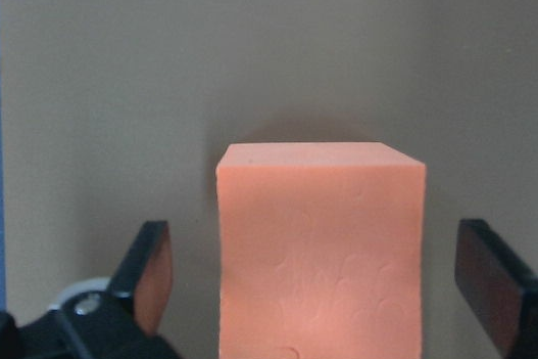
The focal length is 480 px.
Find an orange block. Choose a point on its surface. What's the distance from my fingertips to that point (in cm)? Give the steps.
Where the fingertips would meet: pixel (312, 234), depth ≈ 15.9 cm
Orange block: pixel (321, 219), depth ≈ 13.8 cm
Ahead = object depth − fingertip depth = 13.8 − 15.9 = -2.1 cm
Right of the fingertips ≈ 0.1 cm
Down from the fingertips ≈ -0.9 cm
Distance = √(ahead² + right² + down²) = √((-2.1)² + 0.1² + (-0.9)²) = 2.3 cm
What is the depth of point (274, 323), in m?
0.140
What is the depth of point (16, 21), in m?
0.193
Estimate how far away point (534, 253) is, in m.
0.201
